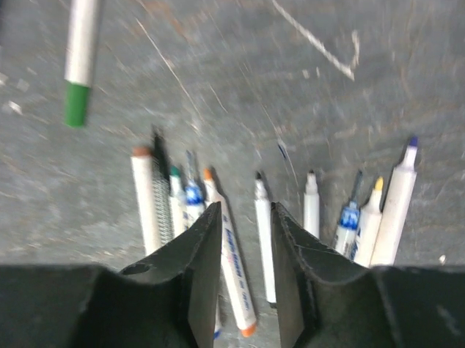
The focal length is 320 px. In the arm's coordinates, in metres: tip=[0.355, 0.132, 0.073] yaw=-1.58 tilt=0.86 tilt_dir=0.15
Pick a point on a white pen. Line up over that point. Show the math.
White pen: pixel (261, 217)
Where the gripper would land: (263, 195)
Error right in the picture: about -0.001 m
Error up in the picture: about -0.014 m
Picture right, in the arm's axes = (cos(yaw), sin(yaw)) = (cos(-1.58), sin(-1.58)) = (-0.009, -1.000)
Picture up, in the arm's axes = (-sin(yaw), cos(yaw)) = (1.000, -0.009)
Move = error right * picture right + error up * picture up = -0.001 * (-0.009, -1.000) + (-0.014) * (1.000, -0.009) = (-0.014, 0.001) m
Goal = tip + move = (0.355, 0.132) + (-0.014, 0.001) = (0.341, 0.133) m
Distance to move = sqrt((-0.014)^2 + 0.001^2) = 0.014 m
Lined up to begin with (within 0.02 m)? 0.014 < 0.02, so yes
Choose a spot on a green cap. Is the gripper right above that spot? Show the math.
Green cap: pixel (77, 91)
Where the gripper would land: (263, 195)
Error right in the picture: about -0.130 m
Error up in the picture: about 0.070 m
Picture right, in the arm's axes = (cos(yaw), sin(yaw)) = (cos(-1.58), sin(-1.58)) = (-0.009, -1.000)
Picture up, in the arm's axes = (-sin(yaw), cos(yaw)) = (1.000, -0.009)
Move = error right * picture right + error up * picture up = -0.130 * (-0.009, -1.000) + 0.070 * (1.000, -0.009) = (0.071, 0.129) m
Goal = tip + move = (0.355, 0.132) + (0.071, 0.129) = (0.426, 0.261) m
Distance to move = sqrt(0.071^2 + 0.129^2) = 0.147 m
Lined up (within 0.02 m)? 0.147 >= 0.02, so no
